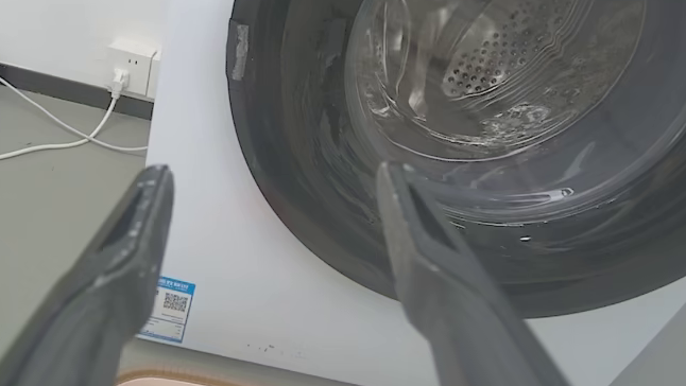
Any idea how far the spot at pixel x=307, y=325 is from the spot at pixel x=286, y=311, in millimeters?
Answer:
Roughly 35 millimeters.
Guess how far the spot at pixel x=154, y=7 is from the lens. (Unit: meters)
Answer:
It's about 1.000 meters away.
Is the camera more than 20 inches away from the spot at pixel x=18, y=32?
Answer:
yes
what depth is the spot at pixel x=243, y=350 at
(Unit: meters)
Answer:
The spot at pixel x=243, y=350 sits about 0.669 meters away.
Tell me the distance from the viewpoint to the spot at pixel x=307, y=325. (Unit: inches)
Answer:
Approximately 25.2 inches.
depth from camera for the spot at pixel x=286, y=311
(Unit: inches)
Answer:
24.6 inches, roughly.
